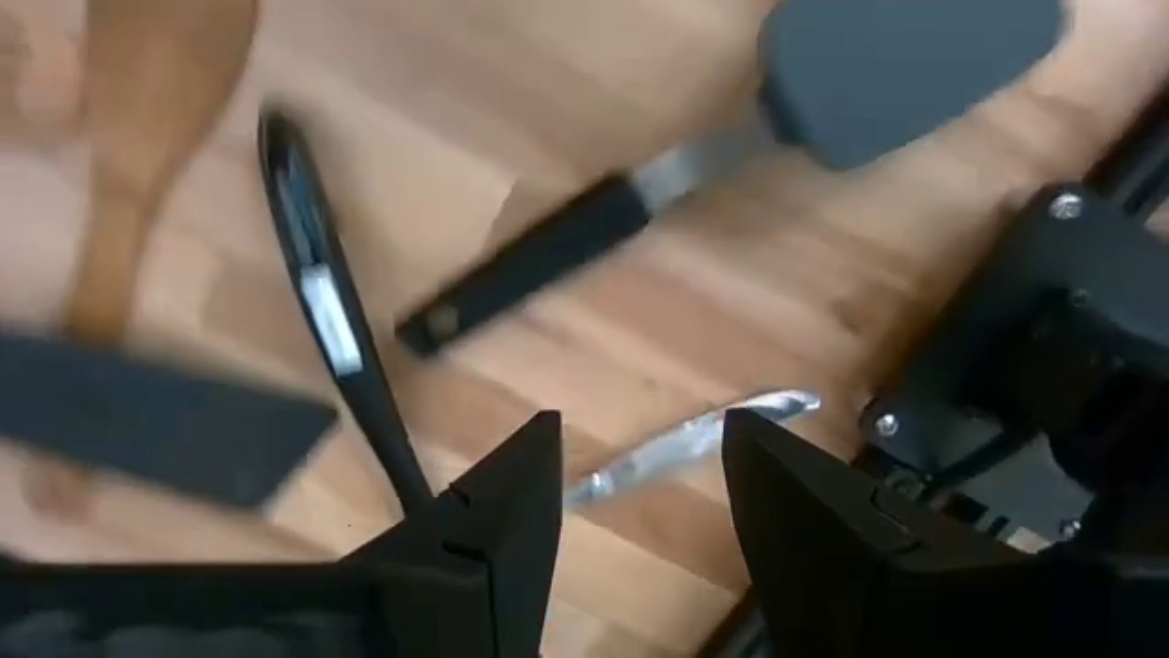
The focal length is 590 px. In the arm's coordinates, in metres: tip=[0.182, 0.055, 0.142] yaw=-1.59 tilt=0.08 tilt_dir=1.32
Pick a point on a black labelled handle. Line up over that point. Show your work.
Black labelled handle: at (603, 218)
Spot straight below the gripper: (649, 257)
Error right in the image ≈ -0.018 m
Error up in the image ≈ 0.017 m
Image right, in the arm's axes = (cos(yaw), sin(yaw)) = (cos(-1.59), sin(-1.59)) = (-0.019, -1.000)
Image up, in the arm's axes = (-sin(yaw), cos(yaw)) = (1.000, -0.019)
Move = error right × image right + error up × image up = -0.018 × (-0.019, -1.000) + 0.017 × (1.000, -0.019) = (0.017, 0.018) m
Goal = tip + move = (0.182, 0.055) + (0.017, 0.018) = (0.199, 0.073) m
Distance to move = √(0.017² + 0.018²) = 0.025 m
Lined up before moving (within 0.02 m)? 0.025 ≥ 0.02, so no
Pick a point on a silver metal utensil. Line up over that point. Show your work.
Silver metal utensil: at (687, 445)
Spot straight below the gripper: (649, 257)
Error right in the image ≈ 0.021 m
Error up in the image ≈ -0.087 m
Image right, in the arm's axes = (cos(yaw), sin(yaw)) = (cos(-1.59), sin(-1.59)) = (-0.019, -1.000)
Image up, in the arm's axes = (-sin(yaw), cos(yaw)) = (1.000, -0.019)
Move = error right × image right + error up × image up = 0.021 × (-0.019, -1.000) + (-0.087) × (1.000, -0.019) = (-0.087, -0.019) m
Goal = tip + move = (0.182, 0.055) + (-0.087, -0.019) = (0.095, 0.036) m
Distance to move = √((-0.087)² + (-0.019)²) = 0.089 m
Lined up before moving (within 0.02 m)? 0.089 ≥ 0.02, so no
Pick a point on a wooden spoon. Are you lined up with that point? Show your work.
Wooden spoon: at (168, 46)
Spot straight below the gripper: (649, 257)
Error right in the image ≈ -0.191 m
Error up in the image ≈ 0.082 m
Image right, in the arm's axes = (cos(yaw), sin(yaw)) = (cos(-1.59), sin(-1.59)) = (-0.019, -1.000)
Image up, in the arm's axes = (-sin(yaw), cos(yaw)) = (1.000, -0.019)
Move = error right × image right + error up × image up = -0.191 × (-0.019, -1.000) + 0.082 × (1.000, -0.019) = (0.086, 0.189) m
Goal = tip + move = (0.182, 0.055) + (0.086, 0.189) = (0.268, 0.244) m
Distance to move = √(0.086² + 0.189²) = 0.208 m
Lined up (within 0.02 m)? 0.208 ≥ 0.02, so no
